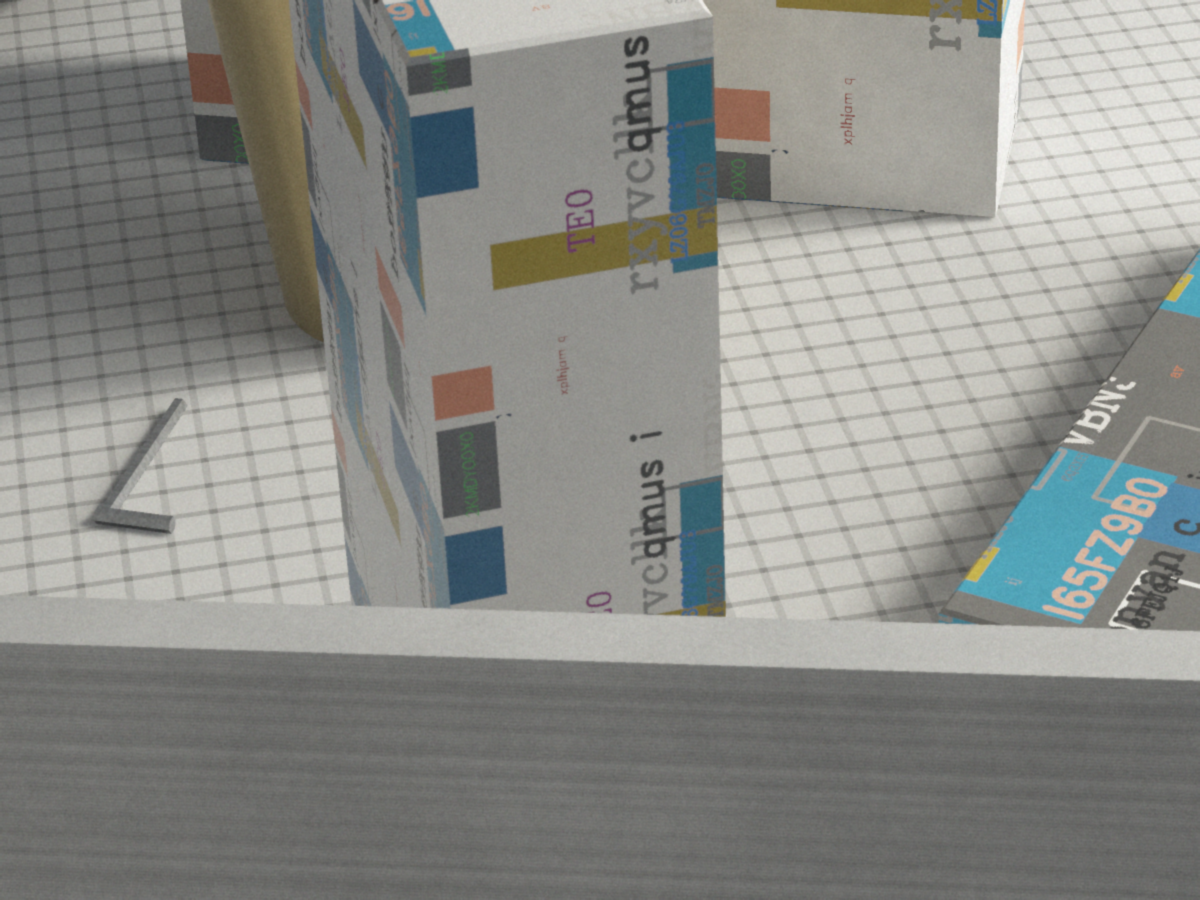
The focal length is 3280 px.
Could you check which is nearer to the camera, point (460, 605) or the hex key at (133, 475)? In the comparison between point (460, 605) and the hex key at (133, 475), the closer to the camera is point (460, 605).
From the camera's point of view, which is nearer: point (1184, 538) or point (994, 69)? Of point (1184, 538) and point (994, 69), nearest the camera position is point (1184, 538).
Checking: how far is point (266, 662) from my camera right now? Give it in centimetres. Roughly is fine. The picture puts point (266, 662) at a depth of 42 cm.
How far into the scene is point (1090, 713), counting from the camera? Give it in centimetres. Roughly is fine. Point (1090, 713) lies at roughly 41 cm from the camera.
